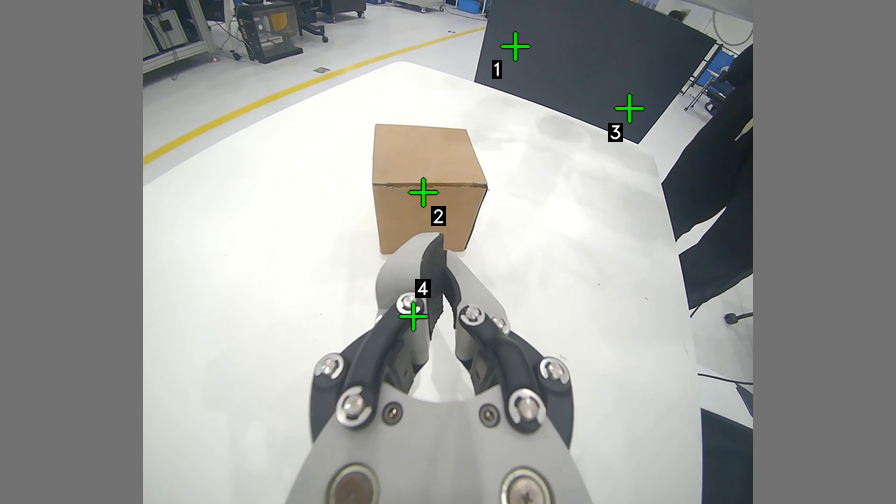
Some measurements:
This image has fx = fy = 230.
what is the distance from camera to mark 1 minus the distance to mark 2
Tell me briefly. Something like 26.1 in.
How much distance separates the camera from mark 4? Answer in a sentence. It's about 3.2 in away.
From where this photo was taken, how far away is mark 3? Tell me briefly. About 31.5 in.
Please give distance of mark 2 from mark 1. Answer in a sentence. That's roughly 41.1 in.
